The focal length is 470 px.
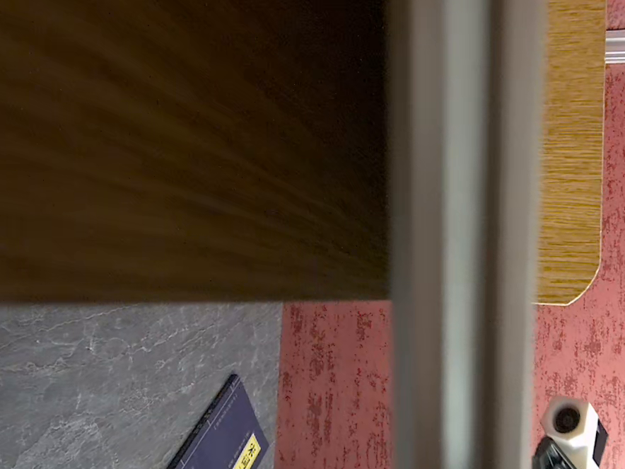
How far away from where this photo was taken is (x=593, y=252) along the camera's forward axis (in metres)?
0.221

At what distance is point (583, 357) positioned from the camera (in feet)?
2.064

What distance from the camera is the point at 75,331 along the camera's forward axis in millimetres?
468

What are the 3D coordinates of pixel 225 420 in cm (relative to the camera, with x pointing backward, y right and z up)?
(-63.6, -9.6, -21.6)

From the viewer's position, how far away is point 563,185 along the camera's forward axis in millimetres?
231

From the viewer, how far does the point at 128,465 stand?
0.517 m

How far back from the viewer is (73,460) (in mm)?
467

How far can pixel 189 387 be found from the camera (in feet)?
1.932

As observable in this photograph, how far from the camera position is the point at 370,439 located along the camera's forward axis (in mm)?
767

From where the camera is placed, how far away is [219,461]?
621mm
